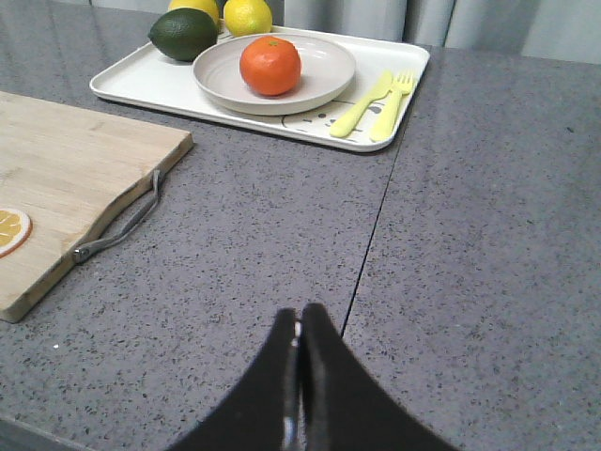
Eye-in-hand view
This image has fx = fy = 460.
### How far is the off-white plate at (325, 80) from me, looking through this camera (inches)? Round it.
23 in

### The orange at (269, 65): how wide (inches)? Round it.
3 in

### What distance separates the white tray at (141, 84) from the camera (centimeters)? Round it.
59 cm

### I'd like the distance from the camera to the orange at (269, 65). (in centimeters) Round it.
52 cm

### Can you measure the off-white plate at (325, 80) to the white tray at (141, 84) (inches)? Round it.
9 in

